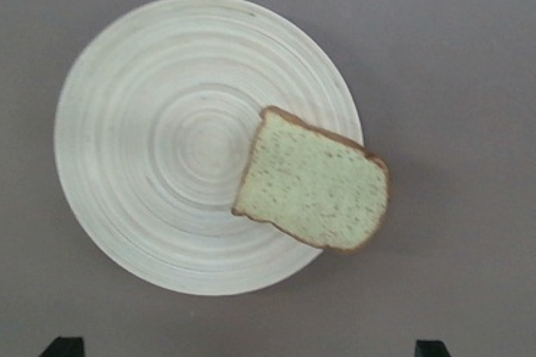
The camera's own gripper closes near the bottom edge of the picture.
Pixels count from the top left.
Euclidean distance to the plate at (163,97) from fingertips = 16.4 in.
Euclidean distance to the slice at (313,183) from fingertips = 14.5 in.
